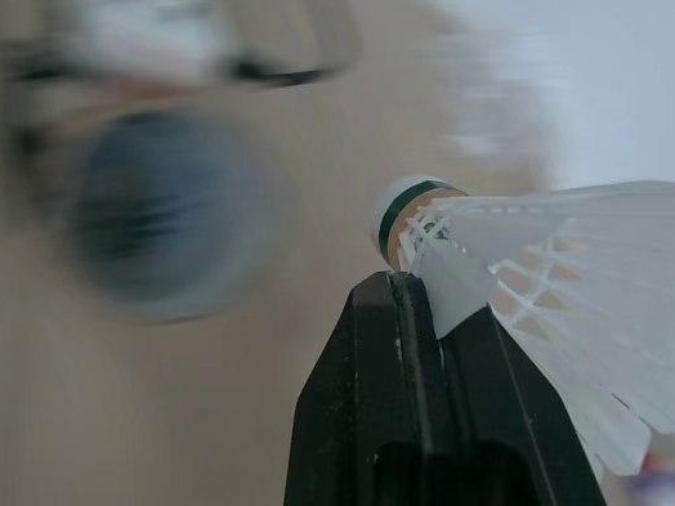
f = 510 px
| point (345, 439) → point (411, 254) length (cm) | 4.8 |
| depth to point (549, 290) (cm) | 12.2 |
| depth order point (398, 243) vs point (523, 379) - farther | point (398, 243) |
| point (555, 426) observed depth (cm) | 5.9 |
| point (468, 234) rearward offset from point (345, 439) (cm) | 3.4 |
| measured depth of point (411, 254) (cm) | 9.9 |
